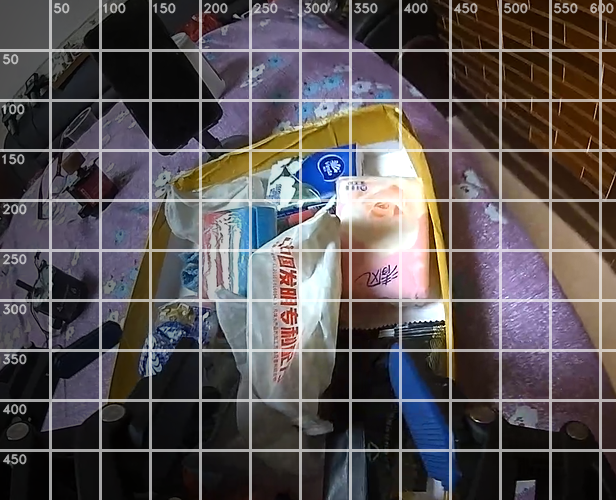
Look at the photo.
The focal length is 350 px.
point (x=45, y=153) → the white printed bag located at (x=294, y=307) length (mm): 1806
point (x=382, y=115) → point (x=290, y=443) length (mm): 220
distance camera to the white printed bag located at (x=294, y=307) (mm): 170
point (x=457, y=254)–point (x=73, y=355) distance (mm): 250
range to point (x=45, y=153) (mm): 1331
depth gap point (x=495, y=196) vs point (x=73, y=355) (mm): 37
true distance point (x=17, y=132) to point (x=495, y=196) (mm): 1994
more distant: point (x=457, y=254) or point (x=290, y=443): point (x=457, y=254)
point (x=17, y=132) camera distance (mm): 1253
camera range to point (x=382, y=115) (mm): 236
